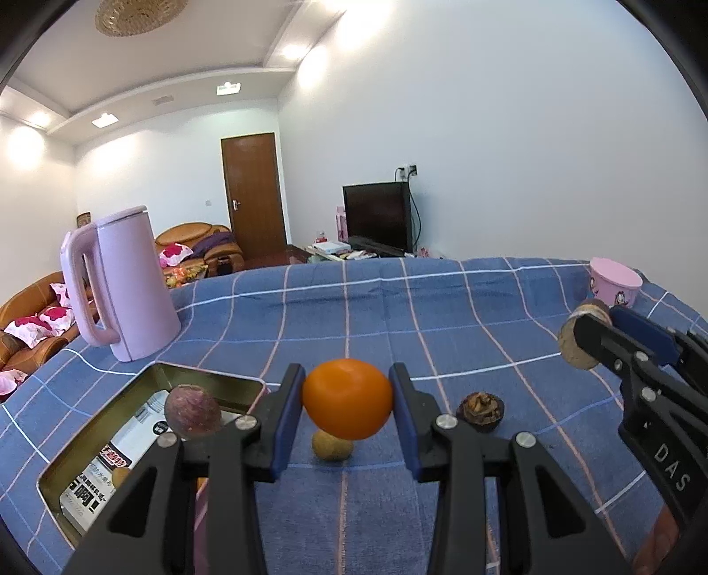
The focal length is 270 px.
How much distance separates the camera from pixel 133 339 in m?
0.302

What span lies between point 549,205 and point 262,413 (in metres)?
1.248

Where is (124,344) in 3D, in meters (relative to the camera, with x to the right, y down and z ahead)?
(-0.325, 0.062, 0.295)

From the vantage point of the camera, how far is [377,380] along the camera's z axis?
0.105m

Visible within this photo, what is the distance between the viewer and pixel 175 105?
2.600m

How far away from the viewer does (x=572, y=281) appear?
338 millimetres

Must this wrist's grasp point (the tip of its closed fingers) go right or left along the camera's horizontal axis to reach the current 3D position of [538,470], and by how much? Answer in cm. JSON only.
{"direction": "right", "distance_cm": 5.4}

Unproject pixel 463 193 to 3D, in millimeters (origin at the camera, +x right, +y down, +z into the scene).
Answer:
(621, -581, 1262)

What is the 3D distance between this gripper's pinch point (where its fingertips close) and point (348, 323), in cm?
22.2

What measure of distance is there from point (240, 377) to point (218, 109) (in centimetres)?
465.2

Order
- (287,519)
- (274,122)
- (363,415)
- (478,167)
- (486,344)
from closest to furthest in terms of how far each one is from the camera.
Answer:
(363,415) → (287,519) → (486,344) → (478,167) → (274,122)

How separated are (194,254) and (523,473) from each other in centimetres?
354.2

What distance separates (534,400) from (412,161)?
167.2cm

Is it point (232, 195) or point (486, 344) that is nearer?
point (486, 344)

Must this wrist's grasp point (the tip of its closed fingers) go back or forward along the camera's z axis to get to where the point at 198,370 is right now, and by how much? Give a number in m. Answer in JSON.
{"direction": "forward", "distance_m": 0.078}

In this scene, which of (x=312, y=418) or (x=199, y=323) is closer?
(x=312, y=418)

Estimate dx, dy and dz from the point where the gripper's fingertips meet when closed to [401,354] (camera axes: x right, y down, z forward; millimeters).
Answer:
(60, 22, 157)

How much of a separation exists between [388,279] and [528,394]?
0.799ft

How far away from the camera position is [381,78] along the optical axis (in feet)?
4.701

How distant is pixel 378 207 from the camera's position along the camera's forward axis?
5.723 feet

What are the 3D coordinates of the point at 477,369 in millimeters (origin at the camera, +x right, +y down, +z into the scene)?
(134, 68, 248)

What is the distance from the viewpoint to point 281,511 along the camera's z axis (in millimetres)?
134

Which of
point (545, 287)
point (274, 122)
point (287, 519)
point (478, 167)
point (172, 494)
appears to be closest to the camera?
point (172, 494)

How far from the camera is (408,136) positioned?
1.464m

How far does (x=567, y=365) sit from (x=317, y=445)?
0.268 meters

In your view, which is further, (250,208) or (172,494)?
(250,208)

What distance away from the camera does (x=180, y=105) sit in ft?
8.751
